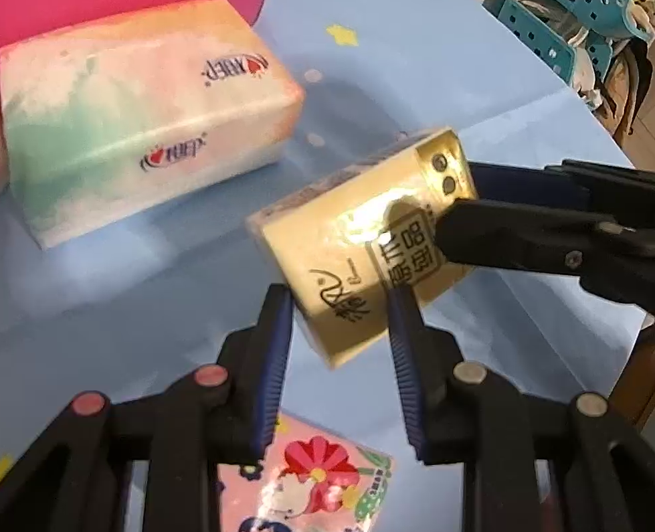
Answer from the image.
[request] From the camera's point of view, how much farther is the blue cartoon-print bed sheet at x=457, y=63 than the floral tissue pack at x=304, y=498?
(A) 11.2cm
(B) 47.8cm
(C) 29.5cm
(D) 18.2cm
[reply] D
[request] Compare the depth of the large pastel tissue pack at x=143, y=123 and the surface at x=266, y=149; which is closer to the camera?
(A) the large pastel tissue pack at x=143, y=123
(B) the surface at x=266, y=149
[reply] A
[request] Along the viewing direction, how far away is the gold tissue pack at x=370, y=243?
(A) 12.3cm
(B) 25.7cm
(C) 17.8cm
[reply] A
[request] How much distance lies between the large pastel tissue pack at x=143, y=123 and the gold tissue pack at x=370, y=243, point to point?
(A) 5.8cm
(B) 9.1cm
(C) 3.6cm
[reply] B
